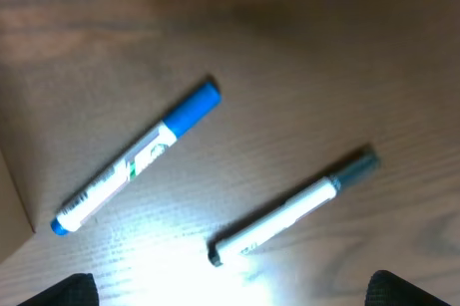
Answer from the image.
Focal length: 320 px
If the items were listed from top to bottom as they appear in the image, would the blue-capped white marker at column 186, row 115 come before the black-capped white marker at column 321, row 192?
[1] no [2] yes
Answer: 2
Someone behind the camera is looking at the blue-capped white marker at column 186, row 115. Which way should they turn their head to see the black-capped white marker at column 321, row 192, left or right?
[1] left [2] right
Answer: 2
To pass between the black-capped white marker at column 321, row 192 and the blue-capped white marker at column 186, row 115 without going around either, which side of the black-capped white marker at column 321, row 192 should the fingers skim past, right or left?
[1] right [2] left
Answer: 2
